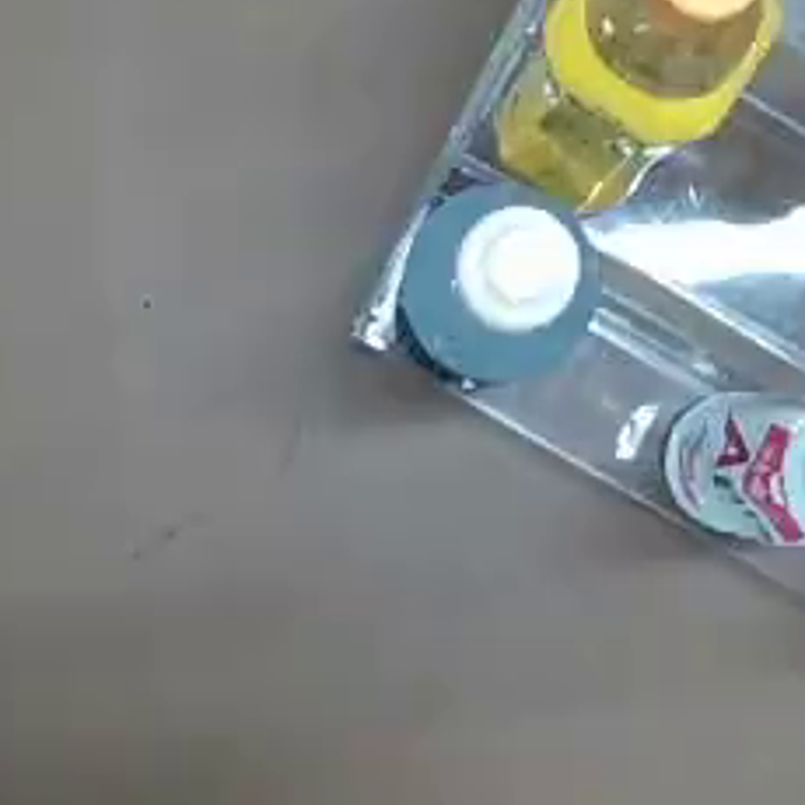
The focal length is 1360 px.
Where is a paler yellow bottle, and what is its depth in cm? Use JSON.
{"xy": [666, 15], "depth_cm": 35.0}
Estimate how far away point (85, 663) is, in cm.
66.6
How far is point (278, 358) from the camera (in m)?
0.656
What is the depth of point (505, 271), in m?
0.435
